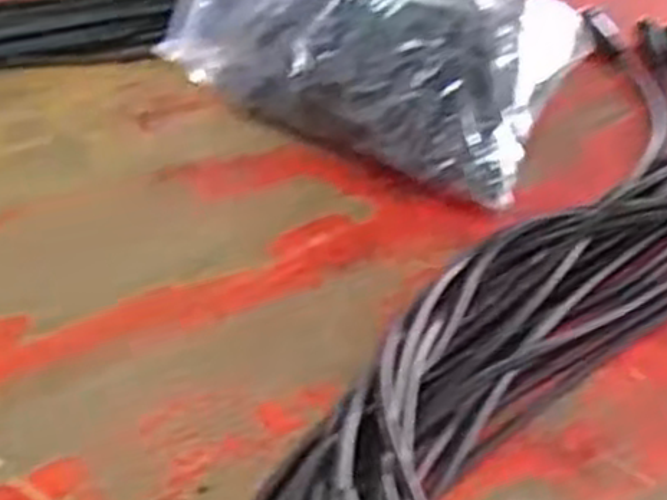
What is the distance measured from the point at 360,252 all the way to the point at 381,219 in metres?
0.047

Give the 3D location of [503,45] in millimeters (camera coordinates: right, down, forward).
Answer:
(152, -182, 933)

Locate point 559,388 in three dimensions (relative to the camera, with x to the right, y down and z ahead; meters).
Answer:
(0.160, 0.098, 0.729)

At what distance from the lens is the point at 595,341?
768mm

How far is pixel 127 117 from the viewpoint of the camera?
1.004 metres

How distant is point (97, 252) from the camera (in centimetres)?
83.5

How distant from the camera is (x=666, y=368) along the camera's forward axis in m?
0.761

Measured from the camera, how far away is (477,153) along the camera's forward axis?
871 mm

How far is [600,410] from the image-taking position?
72.0 centimetres

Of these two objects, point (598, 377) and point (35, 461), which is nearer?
point (35, 461)

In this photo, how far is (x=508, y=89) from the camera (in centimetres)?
90.8

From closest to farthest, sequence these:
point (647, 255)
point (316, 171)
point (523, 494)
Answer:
1. point (523, 494)
2. point (647, 255)
3. point (316, 171)

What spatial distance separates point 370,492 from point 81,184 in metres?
0.455

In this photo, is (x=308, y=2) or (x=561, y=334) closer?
(x=561, y=334)

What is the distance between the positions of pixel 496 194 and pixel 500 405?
0.229 meters

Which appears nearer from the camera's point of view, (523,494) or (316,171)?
(523,494)

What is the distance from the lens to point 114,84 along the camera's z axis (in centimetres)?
103.7

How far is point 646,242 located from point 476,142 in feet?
0.528

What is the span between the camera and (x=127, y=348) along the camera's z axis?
75.3 centimetres

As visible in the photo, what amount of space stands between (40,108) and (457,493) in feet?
1.864

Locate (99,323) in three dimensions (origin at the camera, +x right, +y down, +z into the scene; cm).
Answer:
(-16.9, 5.4, 76.9)

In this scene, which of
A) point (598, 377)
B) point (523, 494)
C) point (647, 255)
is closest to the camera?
point (523, 494)

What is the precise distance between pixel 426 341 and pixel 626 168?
13.02 inches
